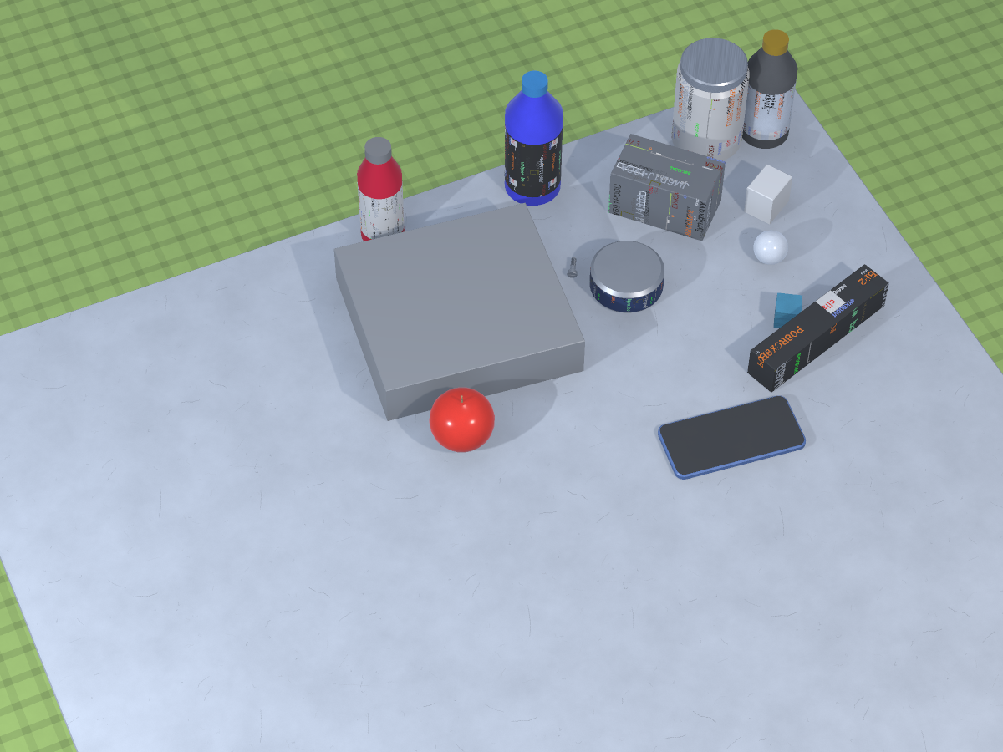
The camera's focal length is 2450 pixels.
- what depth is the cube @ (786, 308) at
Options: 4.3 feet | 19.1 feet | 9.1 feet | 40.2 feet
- 9.1 feet
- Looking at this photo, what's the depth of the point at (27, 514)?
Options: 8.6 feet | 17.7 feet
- 8.6 feet
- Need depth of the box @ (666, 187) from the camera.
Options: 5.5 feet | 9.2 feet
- 9.2 feet
